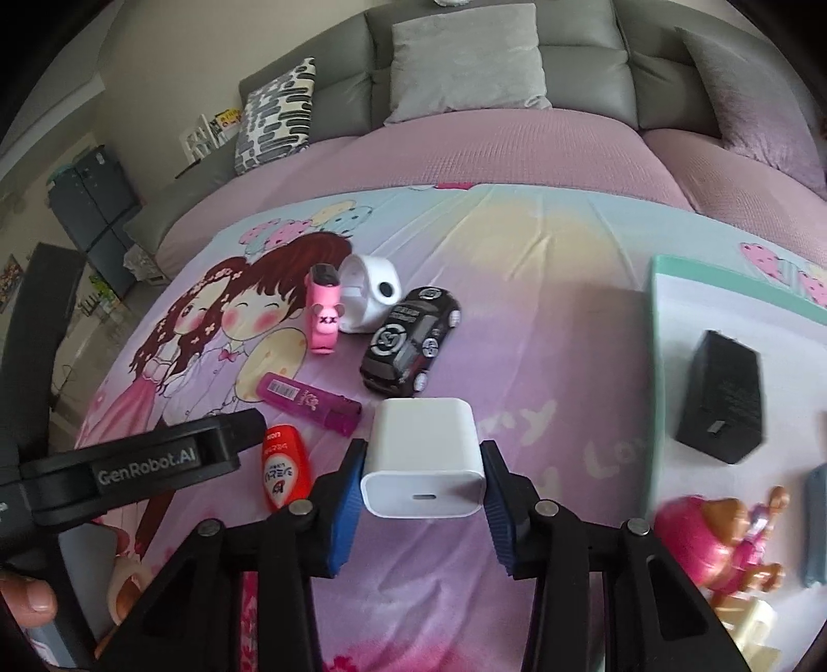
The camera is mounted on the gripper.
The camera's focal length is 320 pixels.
> depth of the pink watch
(A) 121 millimetres
(B) 174 millimetres
(C) 365 millimetres
(D) 252 millimetres
B
> depth of the black toy car
(A) 88 millimetres
(B) 161 millimetres
B
> depth of the magenta stick
(A) 173 millimetres
(B) 250 millimetres
A
> depth of the white charger
(A) 907 millimetres
(B) 210 millimetres
(C) 101 millimetres
(D) 437 millimetres
C
> depth of the cartoon-printed bedsheet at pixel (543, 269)
(A) 48 millimetres
(B) 191 millimetres
(C) 96 millimetres
B
> depth of the red tube
(A) 142 millimetres
(B) 202 millimetres
A
> Could a parallel gripper set to 80 millimetres close around the black toy car?
(A) No
(B) Yes
B
> How wide does the hand have to open to take the white charger?
(A) 68 millimetres
(B) 117 millimetres
(C) 39 millimetres
(D) 22 millimetres
C
